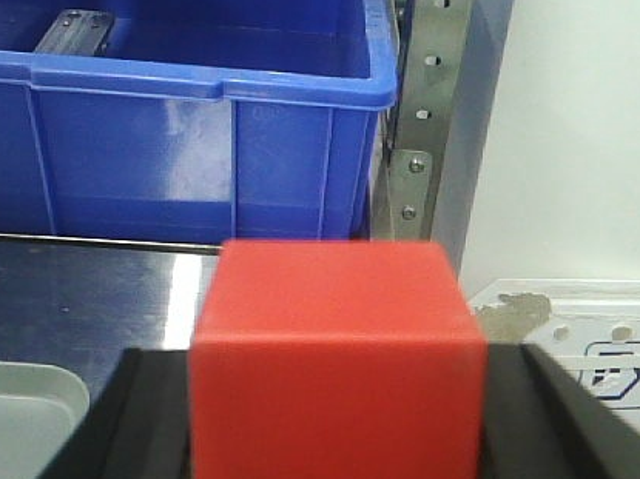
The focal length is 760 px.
* **viewer distance to point (x=79, y=217):** 576 millimeters.
* **point (x=37, y=63) z-depth:** 488 millimeters.
* **point (x=199, y=418) camera depth:** 81 millimeters.
* **point (x=250, y=333) or point (x=346, y=94) in front:** Point (x=250, y=333).
* **d(point (x=608, y=476), point (x=199, y=418)):** 41 millimeters.
* **range to point (x=518, y=16):** 713 millimeters.
* **camera depth of point (x=608, y=476):** 75 millimeters.
